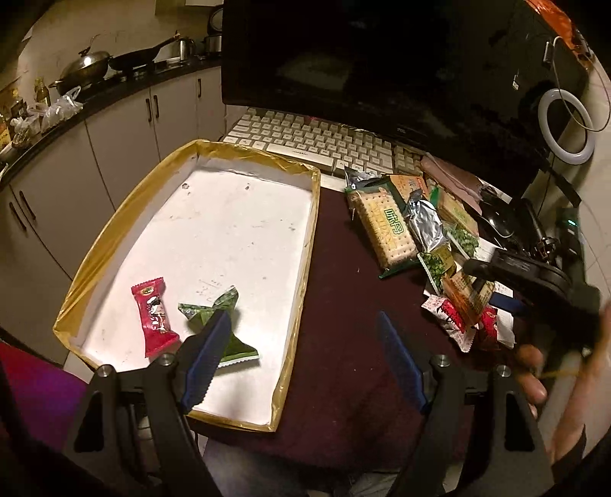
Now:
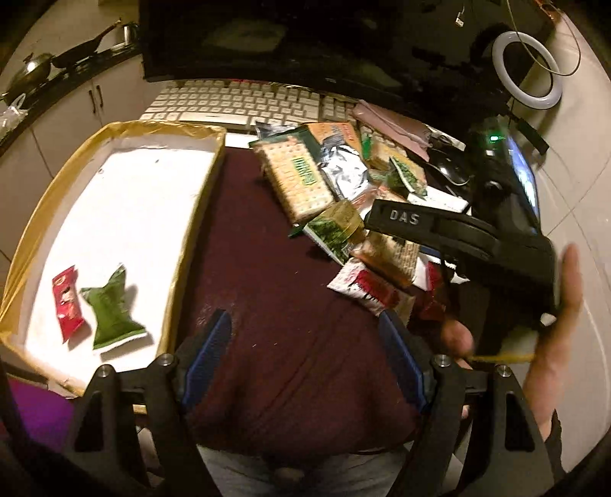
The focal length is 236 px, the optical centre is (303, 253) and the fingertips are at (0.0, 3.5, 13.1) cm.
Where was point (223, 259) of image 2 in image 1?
[326, 292]
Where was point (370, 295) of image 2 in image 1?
[451, 319]
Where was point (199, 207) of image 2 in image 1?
[311, 242]
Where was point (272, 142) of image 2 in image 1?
[366, 192]
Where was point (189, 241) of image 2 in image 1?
[306, 273]
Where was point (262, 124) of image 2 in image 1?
[349, 170]
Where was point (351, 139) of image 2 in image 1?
[424, 193]
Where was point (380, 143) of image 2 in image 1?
[445, 196]
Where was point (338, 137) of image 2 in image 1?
[418, 192]
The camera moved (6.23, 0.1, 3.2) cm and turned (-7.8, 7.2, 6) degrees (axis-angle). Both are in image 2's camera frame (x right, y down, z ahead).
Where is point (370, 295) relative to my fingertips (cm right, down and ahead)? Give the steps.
Match in image 1: (451, 319)
Lens distortion: too large to triangulate
Estimated depth ≈ 18.2 cm
Right of the camera ≈ 5.4 cm
Down from the camera ≈ 3.4 cm
From the fingertips = (right, down, depth) - fingertips = (5.4, 3.4, 18.2) - (0.0, 3.5, 13.1) = (5.4, -0.1, 5.1) cm
Is that point where the fingertips would close? no
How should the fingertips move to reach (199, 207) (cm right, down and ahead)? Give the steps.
Match in image 1: (311, 242)
Lens distortion: too large to triangulate
Estimated depth ≈ 17.3 cm
Right of the camera ≈ -8.3 cm
Down from the camera ≈ -3.7 cm
From the fingertips = (right, down, depth) - fingertips = (-8.3, -3.7, 17.3) - (0.0, 3.5, 13.1) = (-8.3, -7.2, 4.2) cm
Is that point where the fingertips would close? no
